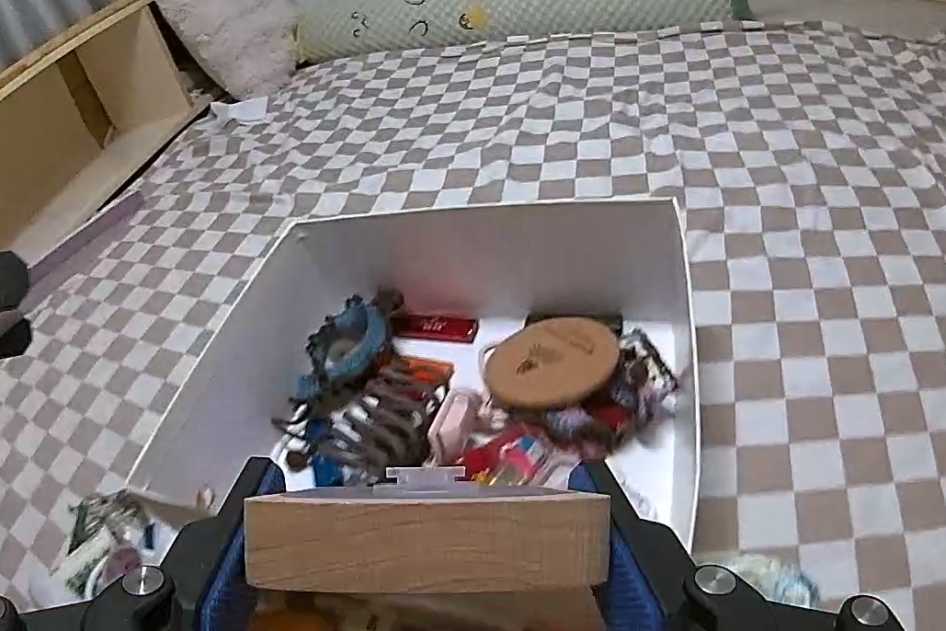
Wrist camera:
hey, quick one: if someone slid the square wooden block at (425,544) over to the round cork coaster at (551,369), would it be getting closer to the camera or farther from it?
farther
Would you say the round cork coaster at (551,369) is wider than 20 centimetres? True or false?
false
